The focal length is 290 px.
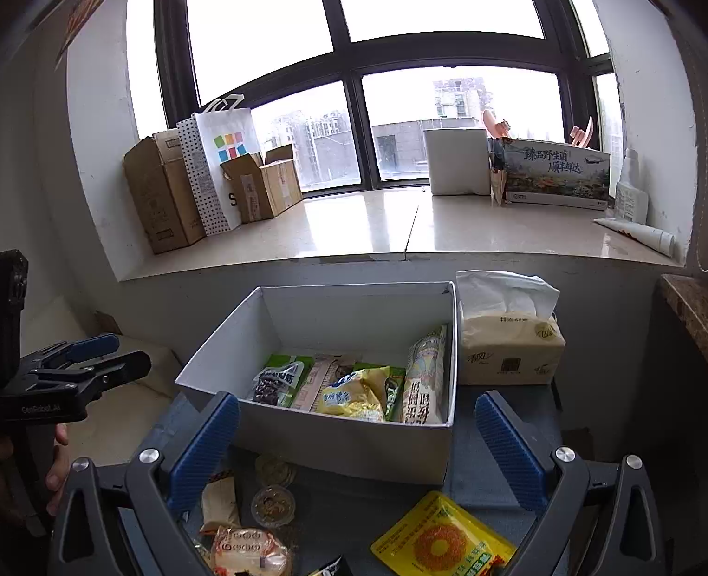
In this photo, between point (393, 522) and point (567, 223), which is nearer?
point (393, 522)

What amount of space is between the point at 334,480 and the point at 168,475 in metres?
0.258

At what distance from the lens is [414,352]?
337 millimetres

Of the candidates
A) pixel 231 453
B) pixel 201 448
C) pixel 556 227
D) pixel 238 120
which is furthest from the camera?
pixel 238 120

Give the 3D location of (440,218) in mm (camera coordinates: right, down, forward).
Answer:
(170, -139, 537)

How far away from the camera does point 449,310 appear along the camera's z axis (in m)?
0.351

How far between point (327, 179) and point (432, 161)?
0.439 meters

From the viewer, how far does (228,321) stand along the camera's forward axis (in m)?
0.358

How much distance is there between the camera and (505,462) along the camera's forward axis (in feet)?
0.241

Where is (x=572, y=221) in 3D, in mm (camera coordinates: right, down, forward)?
(450, -149, 454)

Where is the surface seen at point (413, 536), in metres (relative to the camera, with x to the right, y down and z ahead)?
(0.055, 0.223, 0.182)

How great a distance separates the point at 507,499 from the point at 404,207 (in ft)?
1.984

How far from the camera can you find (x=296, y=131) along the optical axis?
912 millimetres

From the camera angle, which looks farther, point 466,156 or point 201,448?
point 466,156

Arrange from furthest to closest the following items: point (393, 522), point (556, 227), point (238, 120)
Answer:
1. point (238, 120)
2. point (556, 227)
3. point (393, 522)

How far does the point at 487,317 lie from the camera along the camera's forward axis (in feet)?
1.054

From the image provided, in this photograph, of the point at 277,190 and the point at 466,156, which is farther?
the point at 277,190

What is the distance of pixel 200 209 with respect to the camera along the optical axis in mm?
790

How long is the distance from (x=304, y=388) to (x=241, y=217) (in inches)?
26.65

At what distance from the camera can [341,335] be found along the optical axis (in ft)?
1.383

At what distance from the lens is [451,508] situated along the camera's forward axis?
0.194 meters

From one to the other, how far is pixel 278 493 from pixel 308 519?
4.3 cm

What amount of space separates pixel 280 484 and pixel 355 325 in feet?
0.779
